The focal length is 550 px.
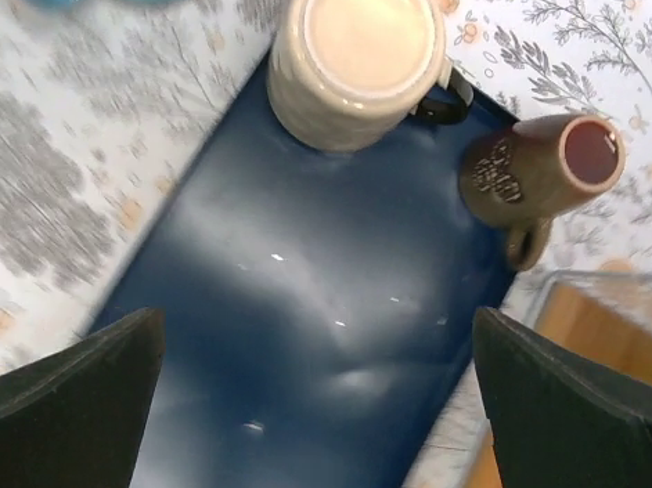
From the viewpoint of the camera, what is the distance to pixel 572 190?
284 millimetres

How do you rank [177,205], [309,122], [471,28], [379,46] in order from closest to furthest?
[379,46]
[309,122]
[177,205]
[471,28]

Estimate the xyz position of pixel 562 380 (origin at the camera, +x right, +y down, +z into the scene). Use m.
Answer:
(0.040, 0.023, 0.092)

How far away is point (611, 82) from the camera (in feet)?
1.284

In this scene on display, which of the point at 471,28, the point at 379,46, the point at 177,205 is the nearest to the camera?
the point at 379,46

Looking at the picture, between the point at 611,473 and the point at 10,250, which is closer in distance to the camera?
the point at 611,473

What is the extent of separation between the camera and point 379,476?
1.118ft

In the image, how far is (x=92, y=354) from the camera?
4.14 inches

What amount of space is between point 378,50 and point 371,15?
18 mm

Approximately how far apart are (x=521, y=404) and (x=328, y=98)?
189 mm

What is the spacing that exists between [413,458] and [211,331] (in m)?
0.151

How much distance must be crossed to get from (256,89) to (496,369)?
0.262m

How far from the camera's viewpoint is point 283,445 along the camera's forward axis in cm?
33.2

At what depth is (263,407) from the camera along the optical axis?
1.086 feet

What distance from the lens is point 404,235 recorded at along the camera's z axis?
1.162 ft

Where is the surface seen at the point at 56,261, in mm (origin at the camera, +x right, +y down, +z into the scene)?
(-158, 10, 314)

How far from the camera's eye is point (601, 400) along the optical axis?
0.082 m

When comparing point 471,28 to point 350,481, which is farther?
point 471,28

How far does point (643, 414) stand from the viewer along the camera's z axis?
0.248 ft

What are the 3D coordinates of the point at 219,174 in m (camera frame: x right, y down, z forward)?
(-0.065, -0.042, 0.334)

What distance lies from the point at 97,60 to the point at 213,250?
13.4cm

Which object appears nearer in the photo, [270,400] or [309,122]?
[309,122]

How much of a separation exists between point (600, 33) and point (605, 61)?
0.020 m
